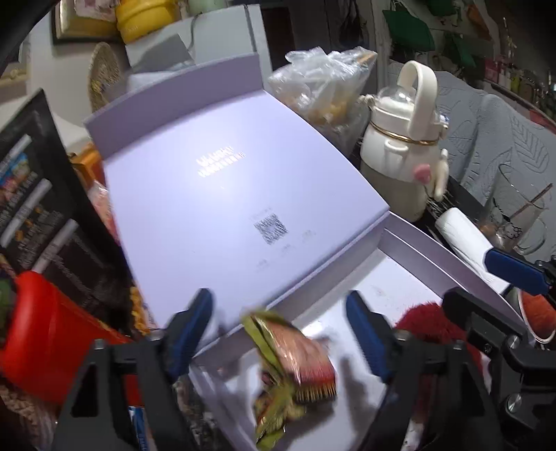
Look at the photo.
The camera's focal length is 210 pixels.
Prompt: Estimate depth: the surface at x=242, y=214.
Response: approx. 16.5 centimetres

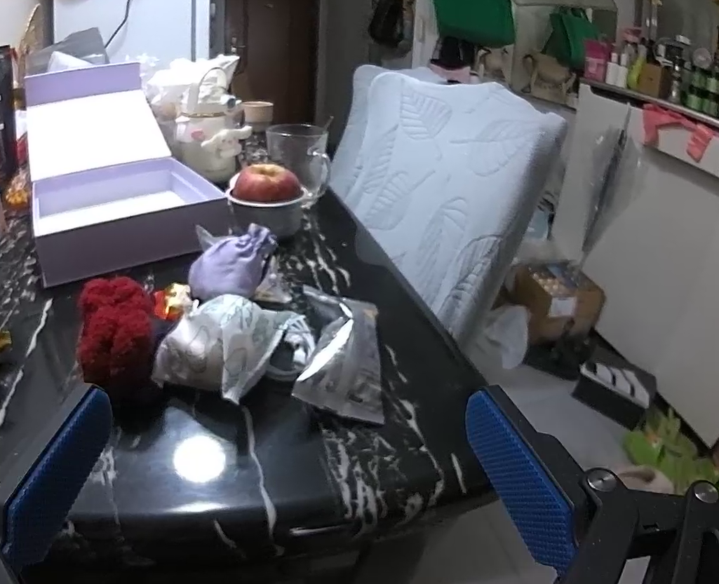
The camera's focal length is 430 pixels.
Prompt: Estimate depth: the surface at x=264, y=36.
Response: approx. 346.9 centimetres

